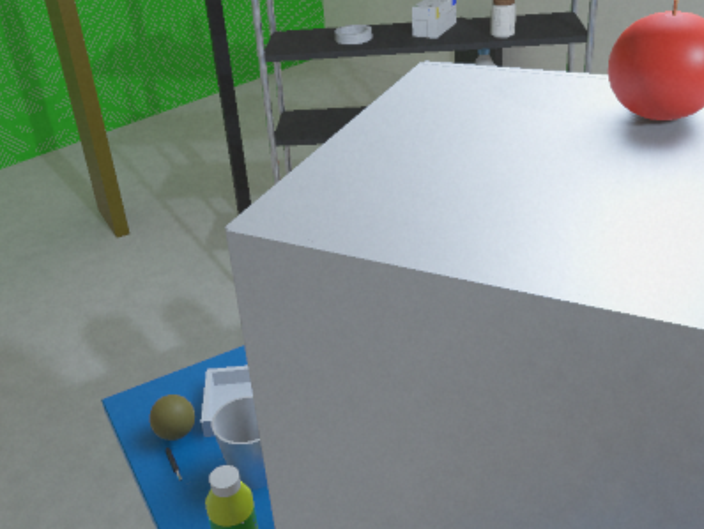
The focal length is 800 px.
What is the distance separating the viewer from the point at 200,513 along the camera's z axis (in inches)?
35.89

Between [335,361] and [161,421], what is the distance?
57.6 cm

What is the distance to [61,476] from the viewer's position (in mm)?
2218

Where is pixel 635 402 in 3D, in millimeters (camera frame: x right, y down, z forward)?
(133, 65, 388)

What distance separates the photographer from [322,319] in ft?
1.49

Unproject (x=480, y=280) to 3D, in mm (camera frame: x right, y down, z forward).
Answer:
(62, 8, 394)

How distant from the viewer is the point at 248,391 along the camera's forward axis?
42.47 inches

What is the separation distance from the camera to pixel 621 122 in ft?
1.78

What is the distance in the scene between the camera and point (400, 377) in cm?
45.0

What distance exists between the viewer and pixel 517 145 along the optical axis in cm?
52.3

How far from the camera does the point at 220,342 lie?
2697 mm

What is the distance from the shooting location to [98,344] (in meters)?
2.73

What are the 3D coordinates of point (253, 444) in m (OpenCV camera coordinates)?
(-0.109, 0.199, 0.888)
